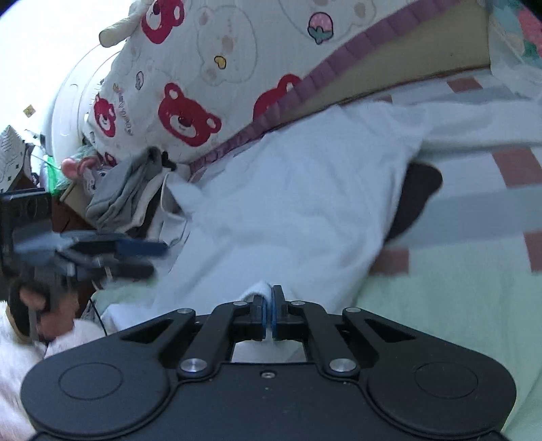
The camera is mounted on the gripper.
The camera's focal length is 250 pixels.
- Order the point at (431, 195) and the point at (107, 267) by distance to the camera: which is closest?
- The point at (107, 267).
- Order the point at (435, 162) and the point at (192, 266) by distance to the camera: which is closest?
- The point at (435, 162).
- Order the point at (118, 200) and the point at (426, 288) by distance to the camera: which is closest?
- The point at (426, 288).
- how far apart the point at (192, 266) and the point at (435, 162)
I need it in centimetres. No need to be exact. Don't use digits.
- Forty-four centimetres.
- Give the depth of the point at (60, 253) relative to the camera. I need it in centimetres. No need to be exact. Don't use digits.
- Sixteen centimetres.
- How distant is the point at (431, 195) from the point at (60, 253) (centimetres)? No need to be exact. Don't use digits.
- Thirty-nine centimetres.
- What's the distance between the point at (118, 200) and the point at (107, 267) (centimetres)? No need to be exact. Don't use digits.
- Fifty-two centimetres.
